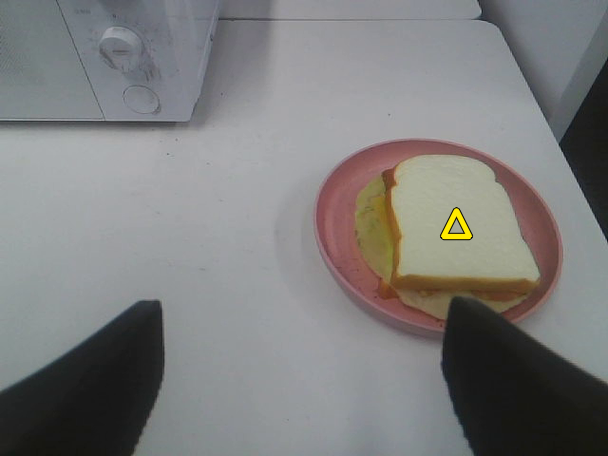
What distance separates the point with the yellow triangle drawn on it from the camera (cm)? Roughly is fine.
39cm
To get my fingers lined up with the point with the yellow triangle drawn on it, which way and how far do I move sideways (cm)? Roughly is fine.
Right: 13cm
